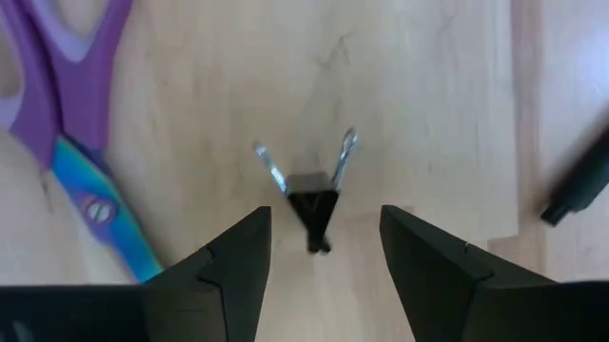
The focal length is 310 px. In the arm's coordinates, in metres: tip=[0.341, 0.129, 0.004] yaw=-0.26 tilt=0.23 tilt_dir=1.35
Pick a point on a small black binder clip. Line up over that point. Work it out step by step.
Small black binder clip: pixel (309, 201)
Spot straight below the gripper: (332, 218)
Offset right in the image ~ -0.008 m
Offset up in the image ~ 0.006 m
Image right, in the arm's axes = (cos(yaw), sin(yaw)) = (cos(-0.26), sin(-0.26)) = (0.966, -0.257)
Image up, in the arm's axes = (-sin(yaw), cos(yaw)) = (0.257, 0.966)
Move = offset right * image right + offset up * image up = -0.008 * (0.966, -0.257) + 0.006 * (0.257, 0.966) = (-0.006, 0.008) m
New position = tip + move = (0.341, 0.129) + (-0.006, 0.008) = (0.335, 0.137) m
Distance to move = sqrt((-0.006)**2 + 0.008**2) = 0.010 m
Lined up before the move (within 0.02 m)? 0.010 < 0.02, so yes
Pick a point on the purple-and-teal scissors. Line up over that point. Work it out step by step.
Purple-and-teal scissors: pixel (57, 123)
Spot straight below the gripper: (332, 218)
Offset right in the image ~ -0.093 m
Offset up in the image ~ 0.034 m
Image right, in the arm's axes = (cos(yaw), sin(yaw)) = (cos(-0.26), sin(-0.26)) = (0.966, -0.257)
Image up, in the arm's axes = (-sin(yaw), cos(yaw)) = (0.257, 0.966)
Move = offset right * image right + offset up * image up = -0.093 * (0.966, -0.257) + 0.034 * (0.257, 0.966) = (-0.081, 0.057) m
New position = tip + move = (0.341, 0.129) + (-0.081, 0.057) = (0.260, 0.186) m
Distance to move = sqrt((-0.081)**2 + 0.057**2) = 0.099 m
Lined up before the move (within 0.02 m)? 0.099 >= 0.02, so no
